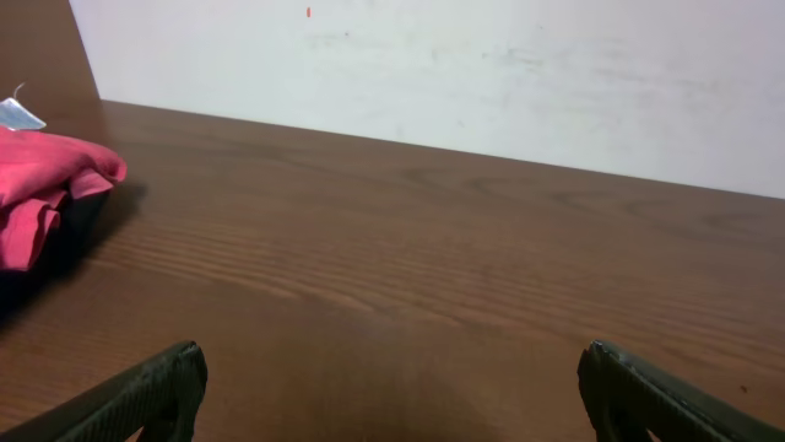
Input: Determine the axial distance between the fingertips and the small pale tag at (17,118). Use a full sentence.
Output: Along the gripper's pointing direction, the small pale tag at (17,118) lies ahead of the fingertips by 11.0 in.
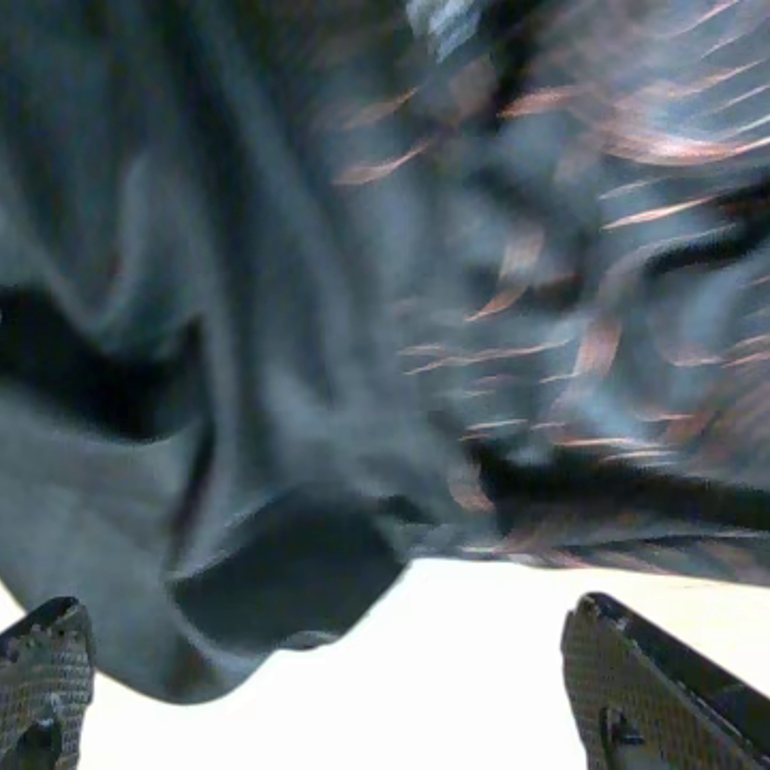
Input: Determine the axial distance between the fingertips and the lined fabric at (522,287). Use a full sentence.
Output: Along the gripper's pointing direction, the lined fabric at (522,287) lies ahead of the fingertips by 3.3 in.
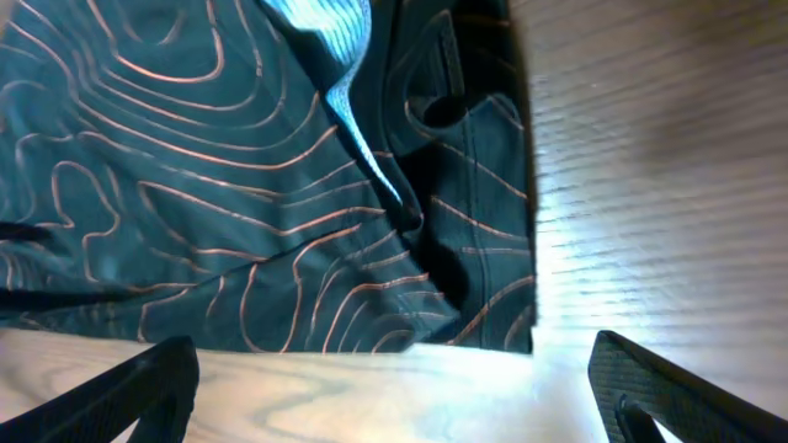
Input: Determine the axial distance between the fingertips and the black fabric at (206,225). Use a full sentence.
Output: Along the gripper's pointing direction, the black fabric at (206,225) lies ahead of the fingertips by 3.7 in.
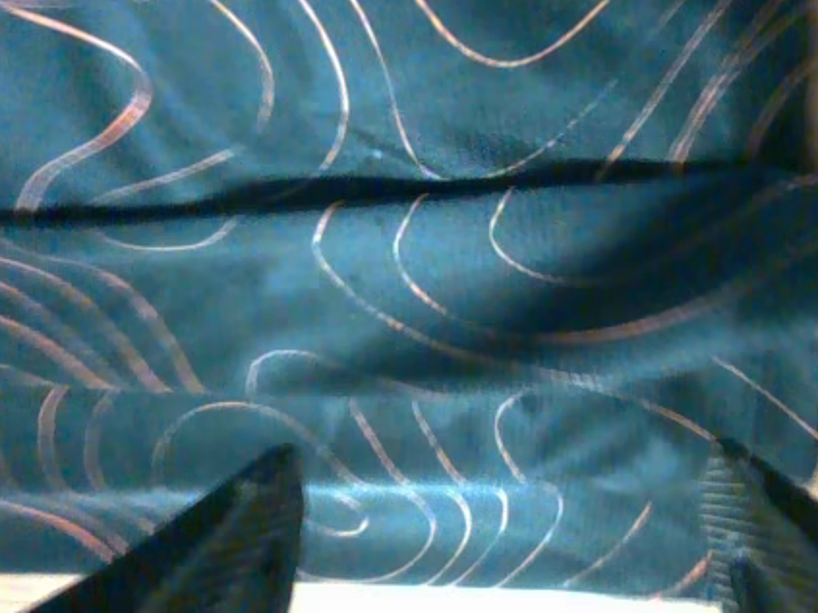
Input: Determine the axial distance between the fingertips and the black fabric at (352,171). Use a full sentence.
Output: Along the gripper's pointing direction, the black fabric at (352,171) lies ahead of the fingertips by 2.6 in.
